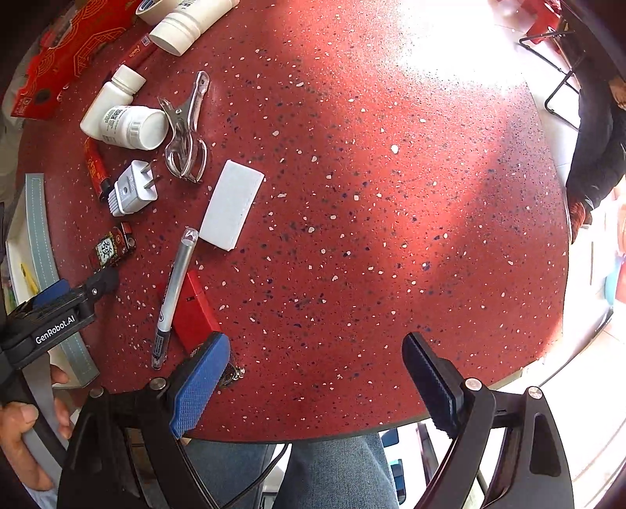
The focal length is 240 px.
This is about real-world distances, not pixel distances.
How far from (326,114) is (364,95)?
32 mm

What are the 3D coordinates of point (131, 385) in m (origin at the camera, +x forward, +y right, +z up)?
(0.204, -0.224, -0.143)

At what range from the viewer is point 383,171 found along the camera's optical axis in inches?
5.88

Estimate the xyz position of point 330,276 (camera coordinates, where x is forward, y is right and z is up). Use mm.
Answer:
(167, 10, -6)

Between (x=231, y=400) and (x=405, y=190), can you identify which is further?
(x=231, y=400)

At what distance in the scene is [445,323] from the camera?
0.167 meters

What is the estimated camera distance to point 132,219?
0.171 meters

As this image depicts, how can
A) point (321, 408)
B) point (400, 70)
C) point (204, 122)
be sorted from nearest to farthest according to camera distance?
point (400, 70), point (204, 122), point (321, 408)

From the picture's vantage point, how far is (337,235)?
16.1cm

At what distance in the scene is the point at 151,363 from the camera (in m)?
0.197

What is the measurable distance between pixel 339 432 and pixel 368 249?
0.588ft

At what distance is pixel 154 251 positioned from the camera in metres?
0.175

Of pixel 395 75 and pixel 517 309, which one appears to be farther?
pixel 517 309

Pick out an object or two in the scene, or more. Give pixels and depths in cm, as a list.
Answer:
- white eraser block (232, 209): 15.7 cm
- marker pen (174, 289): 16.2 cm
- small red box (195, 309): 17.3 cm

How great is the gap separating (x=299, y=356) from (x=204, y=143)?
18.2 cm

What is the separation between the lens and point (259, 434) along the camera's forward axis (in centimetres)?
20.8

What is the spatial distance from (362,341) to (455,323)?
0.253ft

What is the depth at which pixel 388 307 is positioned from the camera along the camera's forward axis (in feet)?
0.551
